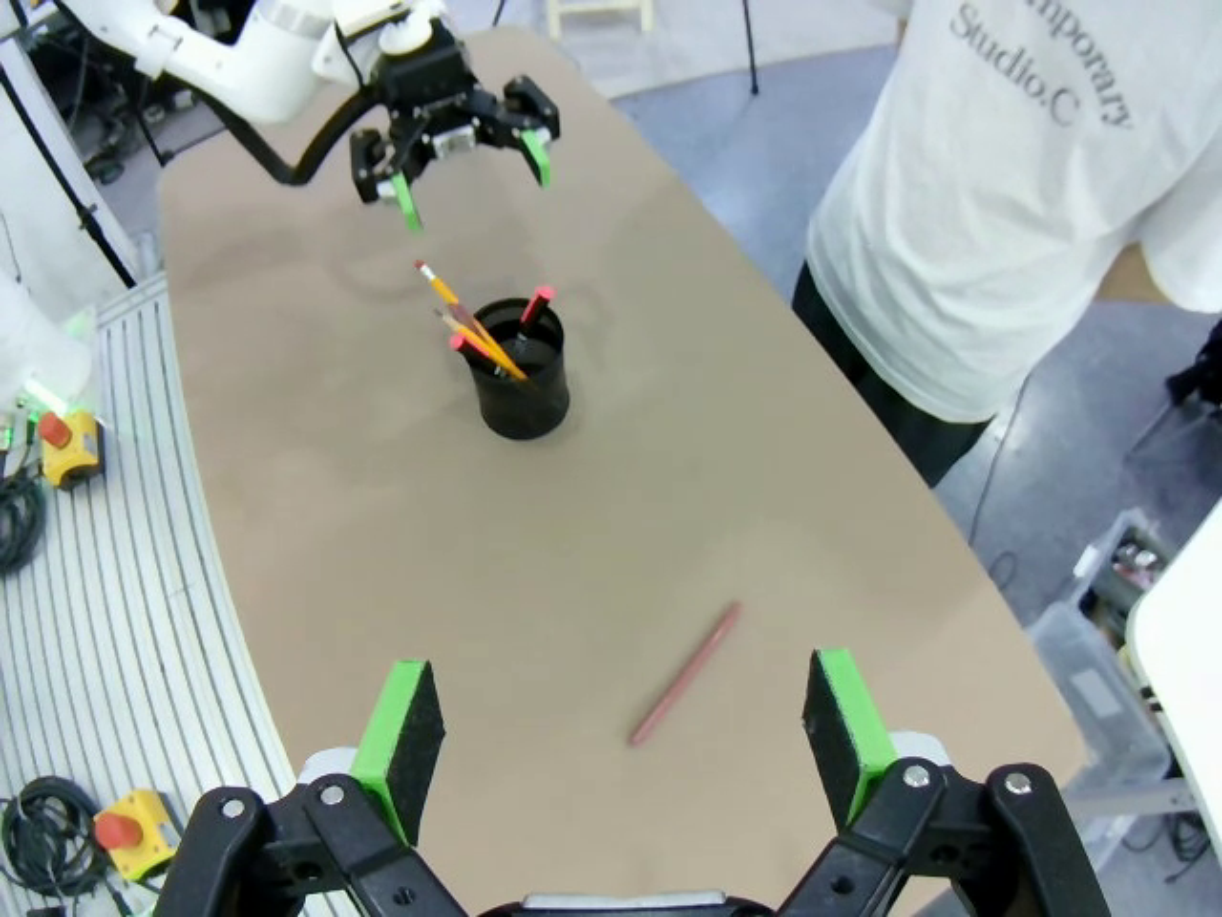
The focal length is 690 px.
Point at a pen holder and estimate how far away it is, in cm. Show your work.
Location: (520, 409)
Edge pixels: (510, 298), (523, 437)
Span in pixels = sqrt((523 - 510)**2 + (437 - 298)**2) = 140 px
True span ~ 12.0 cm
Distance from the camera = focal length * true span / span in pixels = 690 * 12.0 / 140 = 59.1 cm
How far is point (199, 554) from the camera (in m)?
0.695
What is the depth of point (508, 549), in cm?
56.9
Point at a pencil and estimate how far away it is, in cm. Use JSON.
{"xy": [728, 619], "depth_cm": 54.0}
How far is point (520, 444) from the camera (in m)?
0.608
